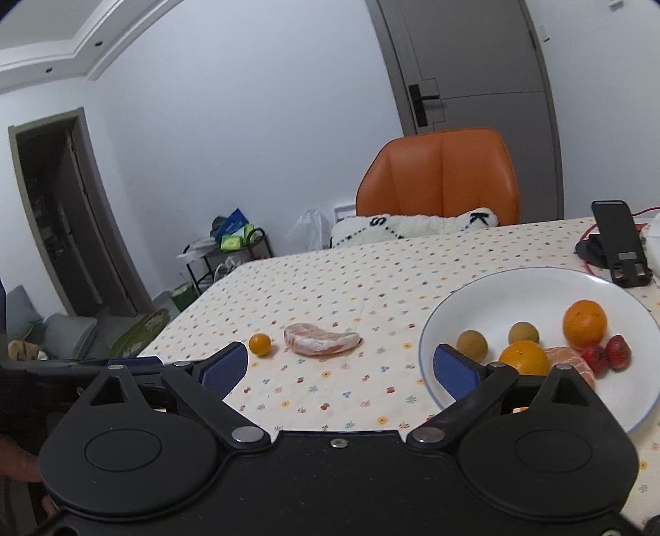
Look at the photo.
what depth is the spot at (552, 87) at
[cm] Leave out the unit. 112.4
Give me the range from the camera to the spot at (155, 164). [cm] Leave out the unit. 201.6
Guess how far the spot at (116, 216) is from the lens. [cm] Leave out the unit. 218.9
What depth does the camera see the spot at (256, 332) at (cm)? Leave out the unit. 38.0
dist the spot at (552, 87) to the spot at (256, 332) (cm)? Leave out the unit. 179.8
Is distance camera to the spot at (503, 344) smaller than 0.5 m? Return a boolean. True
